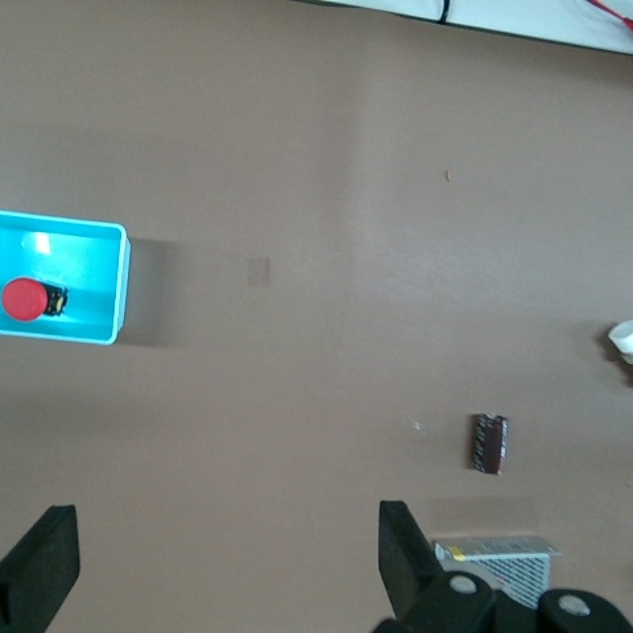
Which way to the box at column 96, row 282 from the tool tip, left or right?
Left

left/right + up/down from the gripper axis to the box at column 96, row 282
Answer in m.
0.165 m to the left, 0.071 m up

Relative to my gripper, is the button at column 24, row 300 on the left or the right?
Left

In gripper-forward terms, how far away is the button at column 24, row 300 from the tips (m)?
0.291 m

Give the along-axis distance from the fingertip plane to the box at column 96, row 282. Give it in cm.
37.8 cm

